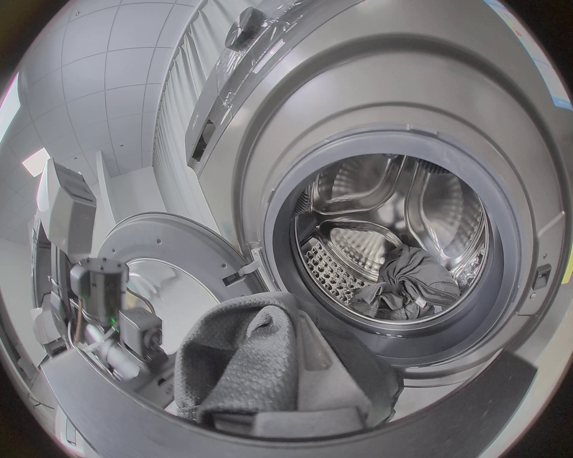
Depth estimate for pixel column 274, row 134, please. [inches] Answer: 6.1
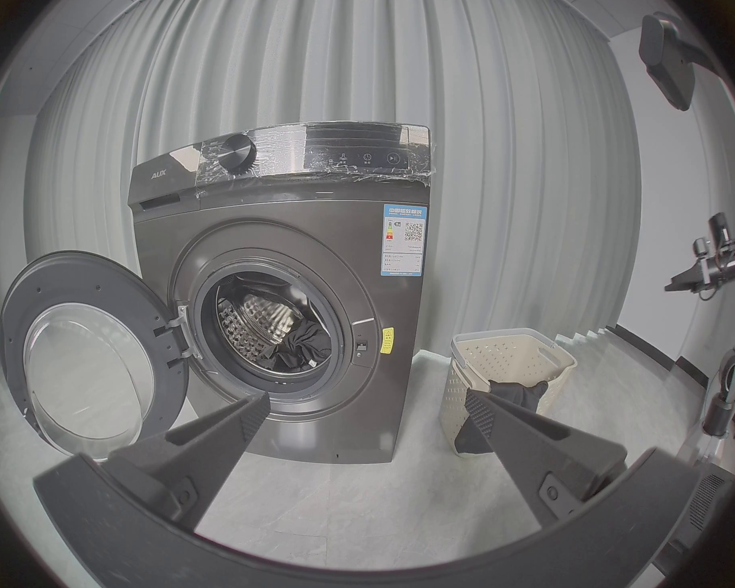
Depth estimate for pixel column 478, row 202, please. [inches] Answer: 30.4
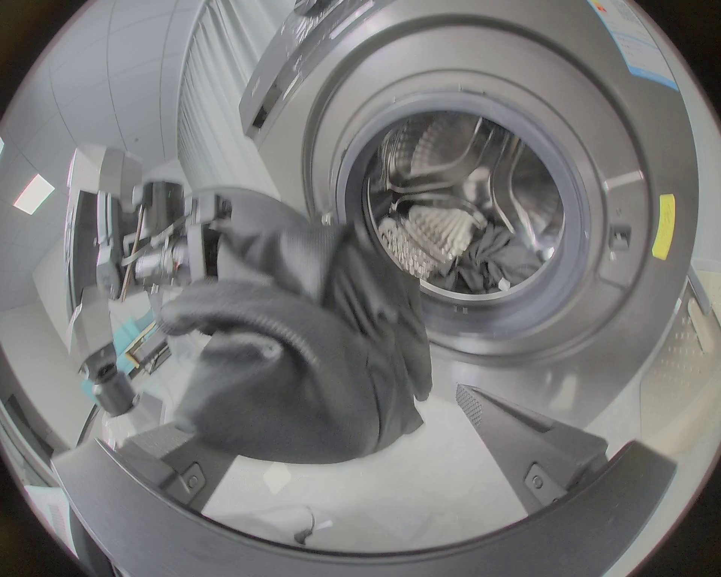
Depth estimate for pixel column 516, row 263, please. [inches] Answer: 13.2
